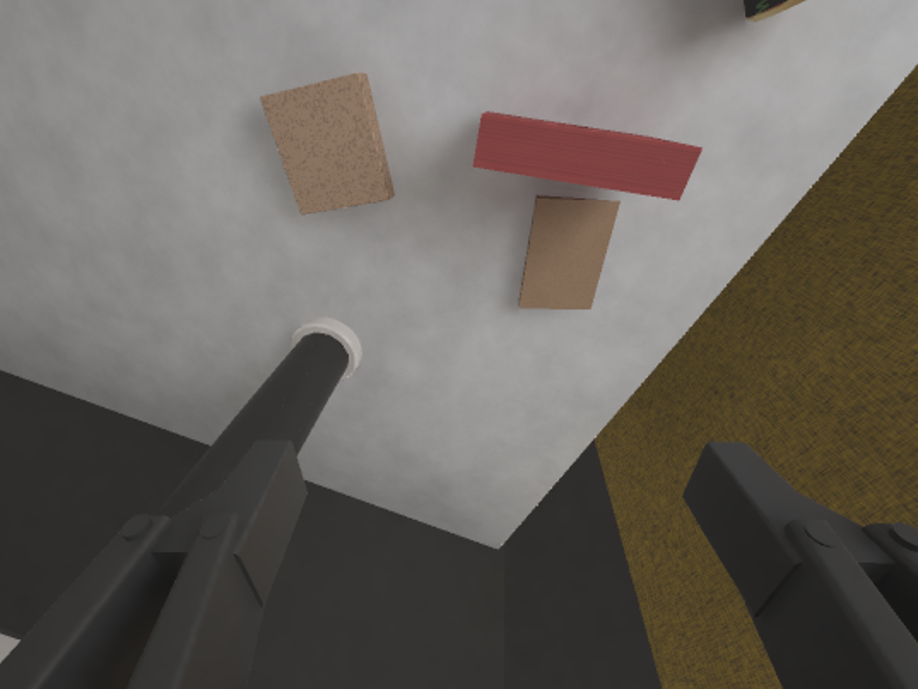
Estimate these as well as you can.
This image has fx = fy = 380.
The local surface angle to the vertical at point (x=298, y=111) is 90°.
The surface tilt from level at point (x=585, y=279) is 11°.
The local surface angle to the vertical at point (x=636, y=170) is 90°.
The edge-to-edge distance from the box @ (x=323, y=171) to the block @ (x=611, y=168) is 4 inches.
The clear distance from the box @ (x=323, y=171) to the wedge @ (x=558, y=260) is 6 inches.
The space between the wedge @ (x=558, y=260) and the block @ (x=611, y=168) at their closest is 1 inch.
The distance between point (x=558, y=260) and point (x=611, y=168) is 5 inches.
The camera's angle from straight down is 33°.
